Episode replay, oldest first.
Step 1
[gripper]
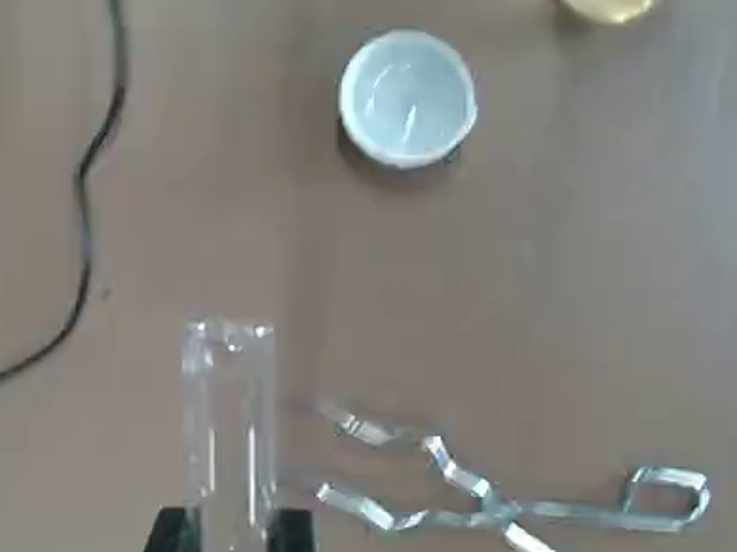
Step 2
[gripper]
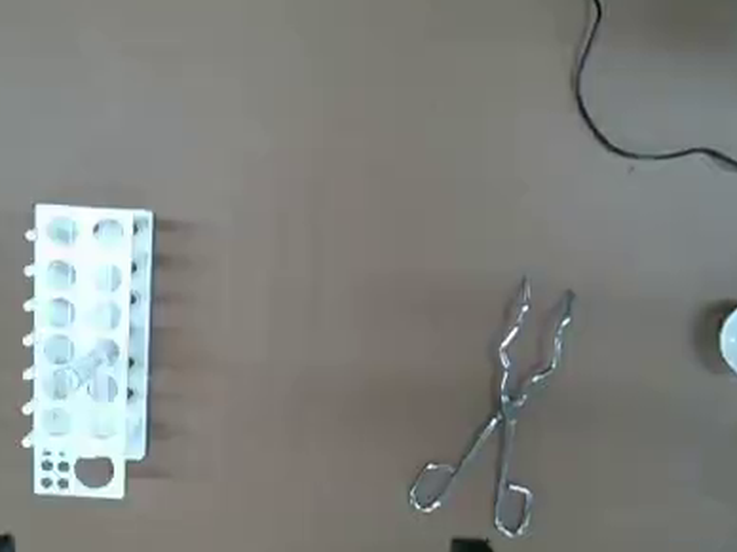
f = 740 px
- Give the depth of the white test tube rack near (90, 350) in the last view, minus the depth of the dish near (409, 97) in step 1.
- 0.180m
